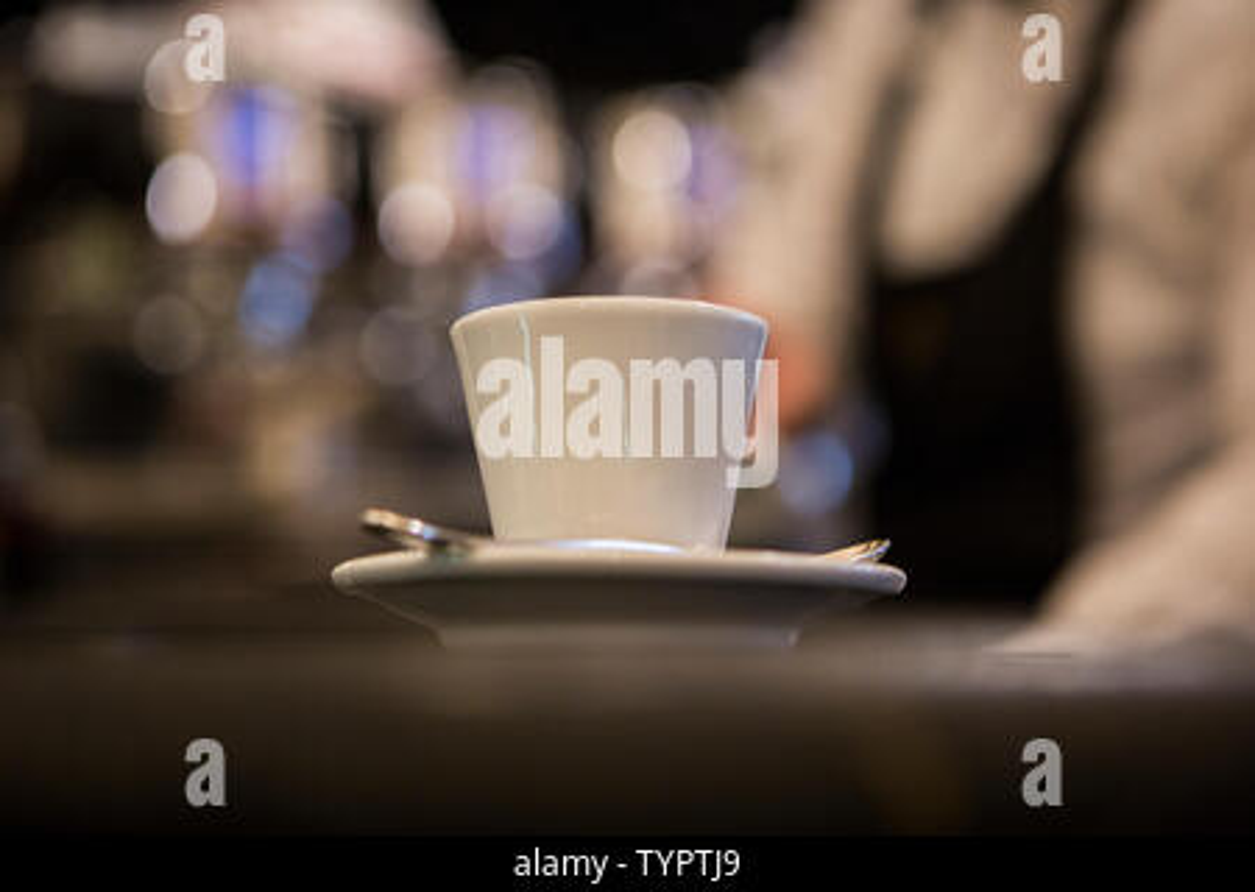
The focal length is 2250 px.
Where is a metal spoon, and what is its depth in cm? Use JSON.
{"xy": [472, 542], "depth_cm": 45.4}
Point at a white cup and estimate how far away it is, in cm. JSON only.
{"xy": [564, 405], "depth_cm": 49.7}
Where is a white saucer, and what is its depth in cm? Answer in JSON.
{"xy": [612, 595], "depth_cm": 45.0}
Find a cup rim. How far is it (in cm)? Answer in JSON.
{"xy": [609, 305], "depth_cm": 49.3}
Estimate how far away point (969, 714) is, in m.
0.474
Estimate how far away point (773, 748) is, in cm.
46.9
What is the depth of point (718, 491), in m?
0.506
